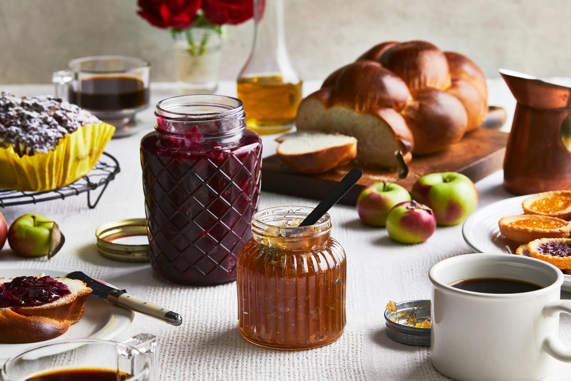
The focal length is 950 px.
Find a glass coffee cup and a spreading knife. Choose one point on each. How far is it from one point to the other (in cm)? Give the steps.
Glass coffee cup: at (107, 88), depth ~ 123.3 cm
Spreading knife: at (127, 300), depth ~ 74.9 cm
Gap in the image plane ~ 24.3 cm
Depth gap = 123.3 - 74.9 = 48.4 cm
Straight-line distance = sqrt(gap in the image plane**2 + depth gap**2) = sqrt(24.3**2 + 48.4**2) = 54.2 cm
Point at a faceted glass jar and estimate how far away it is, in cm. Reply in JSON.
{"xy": [200, 187], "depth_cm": 80.7}
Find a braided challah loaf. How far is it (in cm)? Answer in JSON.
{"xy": [398, 101], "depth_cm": 111.1}
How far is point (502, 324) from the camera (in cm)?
67.2
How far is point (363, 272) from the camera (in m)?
0.858
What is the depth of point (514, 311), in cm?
67.0
